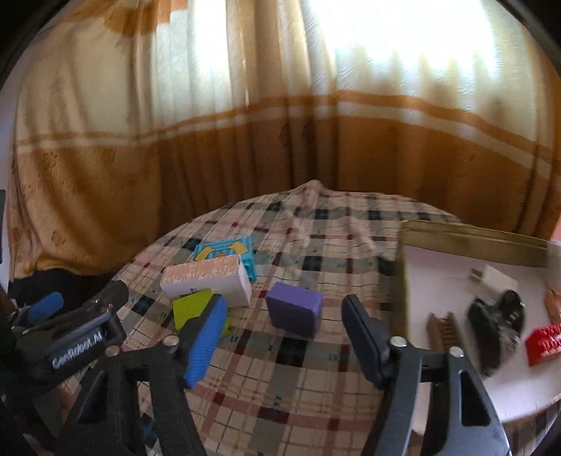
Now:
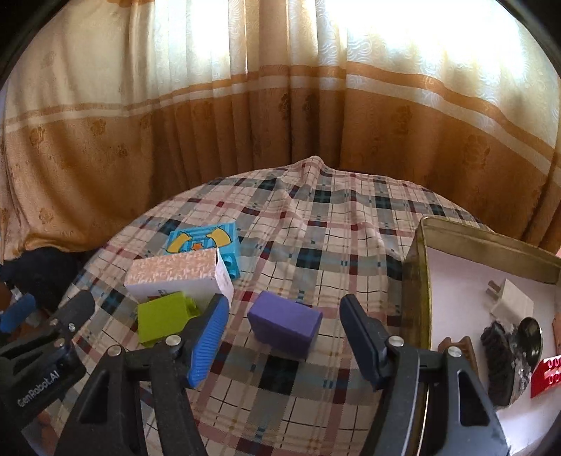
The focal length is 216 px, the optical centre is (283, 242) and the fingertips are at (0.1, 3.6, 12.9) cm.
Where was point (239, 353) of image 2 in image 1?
[258, 337]
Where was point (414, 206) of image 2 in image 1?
[402, 215]
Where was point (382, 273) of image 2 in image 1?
[373, 270]
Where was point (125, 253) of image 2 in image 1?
[152, 266]
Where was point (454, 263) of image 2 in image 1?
[436, 257]
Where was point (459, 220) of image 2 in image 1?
[442, 221]
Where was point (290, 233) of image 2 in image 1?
[296, 245]
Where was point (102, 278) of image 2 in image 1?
[131, 286]
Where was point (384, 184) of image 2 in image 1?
[375, 199]
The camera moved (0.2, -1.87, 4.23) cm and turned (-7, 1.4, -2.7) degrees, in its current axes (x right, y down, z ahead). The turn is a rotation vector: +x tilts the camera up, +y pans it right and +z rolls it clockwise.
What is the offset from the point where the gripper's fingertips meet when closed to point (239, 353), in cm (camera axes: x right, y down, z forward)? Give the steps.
Same point in image 1: (258, 337)
Lens distortion: too large to triangulate
Depth ≈ 13.1 cm
Right of the camera ≈ -3.0 cm
Down from the camera ≈ 7.6 cm
From the fingertips = (right, down, depth) - fingertips = (-3.0, 7.6, 13.1) - (0.1, 3.6, 12.9) = (-3.1, 4.0, 0.2) cm
Is that point where the fingertips would close? no
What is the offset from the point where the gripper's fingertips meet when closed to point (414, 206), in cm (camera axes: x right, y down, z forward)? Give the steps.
Same point in image 1: (402, 215)
Lens distortion: too large to triangulate
Depth ≈ 24.2 cm
Right of the camera ≈ 17.1 cm
Down from the camera ≈ -4.7 cm
From the fingertips = (right, down, depth) - fingertips = (17.1, -4.7, 24.2) - (0.1, 3.6, 12.9) = (17.0, -8.3, 11.3) cm
Is that point where the fingertips would close? no
